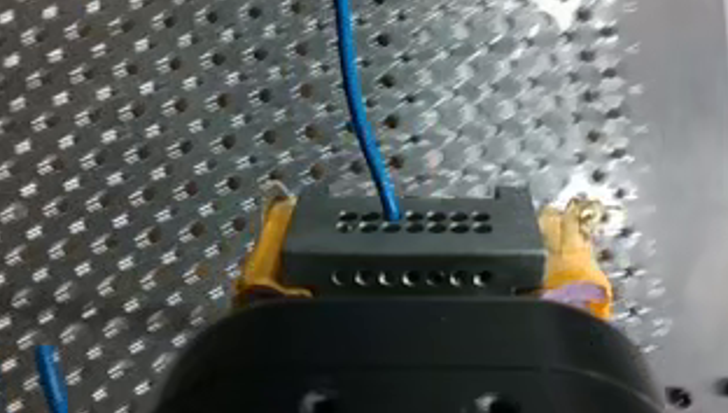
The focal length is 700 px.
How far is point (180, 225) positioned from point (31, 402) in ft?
0.38

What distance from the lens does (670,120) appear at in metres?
0.36

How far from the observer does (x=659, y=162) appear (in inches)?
14.13

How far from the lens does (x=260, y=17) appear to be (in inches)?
14.16

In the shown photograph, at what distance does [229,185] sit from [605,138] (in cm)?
19.7

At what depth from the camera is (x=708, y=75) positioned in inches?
14.02

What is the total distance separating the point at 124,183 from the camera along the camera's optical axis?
36.5 centimetres

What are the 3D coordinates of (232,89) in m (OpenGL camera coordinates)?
(-0.066, 0.059, -0.361)

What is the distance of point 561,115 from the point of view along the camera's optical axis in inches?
14.10

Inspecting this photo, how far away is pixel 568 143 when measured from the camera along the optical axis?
359 millimetres

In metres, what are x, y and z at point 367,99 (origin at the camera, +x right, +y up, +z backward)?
(0.002, 0.055, -0.360)

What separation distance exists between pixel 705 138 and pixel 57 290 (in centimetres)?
34.2

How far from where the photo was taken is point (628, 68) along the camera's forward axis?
1.168 feet

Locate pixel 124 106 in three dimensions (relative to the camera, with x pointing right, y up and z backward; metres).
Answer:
(-0.120, 0.050, -0.363)

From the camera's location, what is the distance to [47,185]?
0.36 metres

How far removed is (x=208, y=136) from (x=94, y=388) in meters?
0.14

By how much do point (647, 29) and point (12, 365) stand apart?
36.6 cm

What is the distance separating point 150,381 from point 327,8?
8.26 inches
